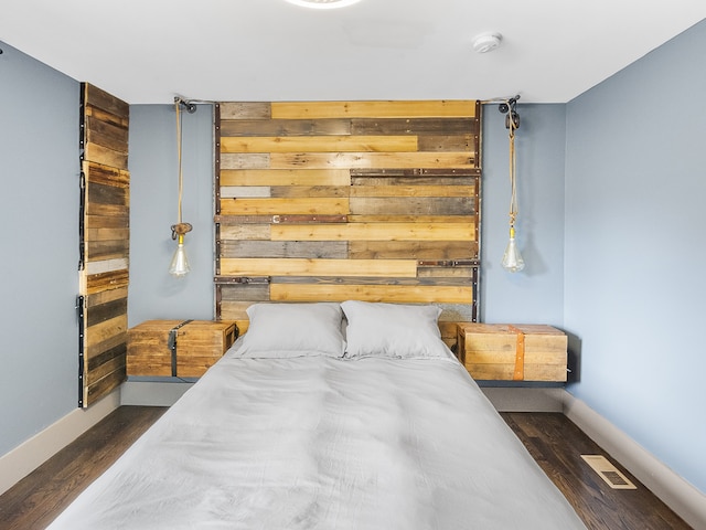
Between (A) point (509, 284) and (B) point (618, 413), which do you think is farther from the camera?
(A) point (509, 284)

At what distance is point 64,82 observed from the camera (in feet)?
9.05

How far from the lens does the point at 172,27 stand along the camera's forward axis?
212 centimetres

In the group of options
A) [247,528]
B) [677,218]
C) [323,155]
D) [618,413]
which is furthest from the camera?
[323,155]

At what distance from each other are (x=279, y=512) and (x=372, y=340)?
1650 mm

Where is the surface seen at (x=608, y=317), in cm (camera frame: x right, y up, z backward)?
(174, -36, -280)

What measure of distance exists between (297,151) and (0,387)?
2.43m

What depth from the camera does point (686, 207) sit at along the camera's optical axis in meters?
2.15

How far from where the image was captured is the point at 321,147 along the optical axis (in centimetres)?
333

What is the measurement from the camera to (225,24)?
2102mm

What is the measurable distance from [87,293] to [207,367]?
991mm

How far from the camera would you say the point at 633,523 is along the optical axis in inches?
80.2

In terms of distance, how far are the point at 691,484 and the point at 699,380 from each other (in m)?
0.53

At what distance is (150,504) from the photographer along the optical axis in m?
1.25

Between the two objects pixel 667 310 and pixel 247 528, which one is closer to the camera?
pixel 247 528

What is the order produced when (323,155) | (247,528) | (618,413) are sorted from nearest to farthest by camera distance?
(247,528), (618,413), (323,155)

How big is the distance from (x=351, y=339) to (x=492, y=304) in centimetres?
129

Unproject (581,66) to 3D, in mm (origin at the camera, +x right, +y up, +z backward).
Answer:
(1442, 1248, -2596)

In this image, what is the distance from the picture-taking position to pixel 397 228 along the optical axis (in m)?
3.34

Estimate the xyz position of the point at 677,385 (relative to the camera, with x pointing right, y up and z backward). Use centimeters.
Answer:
(174, -65, -220)

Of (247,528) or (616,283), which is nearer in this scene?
(247,528)

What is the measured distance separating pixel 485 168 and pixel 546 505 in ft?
8.58

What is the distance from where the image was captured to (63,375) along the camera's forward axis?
277 centimetres
